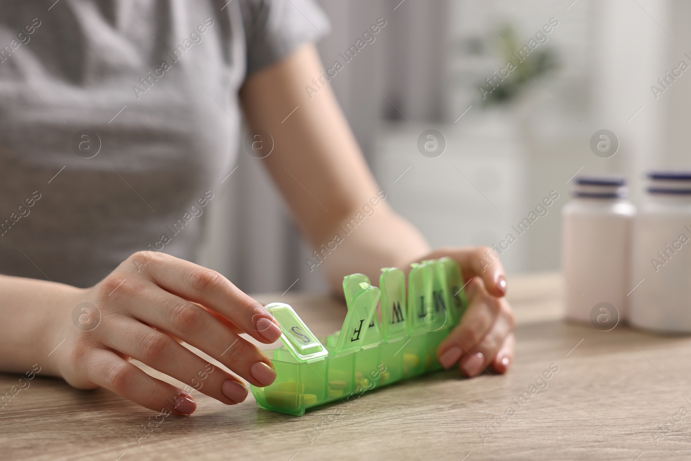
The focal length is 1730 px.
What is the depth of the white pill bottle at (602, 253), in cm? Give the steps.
Edge pixels: (602, 177), (591, 323)
Physical size ≈ 10.4 cm
Size in the image = √((602 − 591)² + (323 − 177)²) = 146 px
Depth = focal length × physical size / size in the image = 1730 × 10.4 / 146 = 123.2 cm
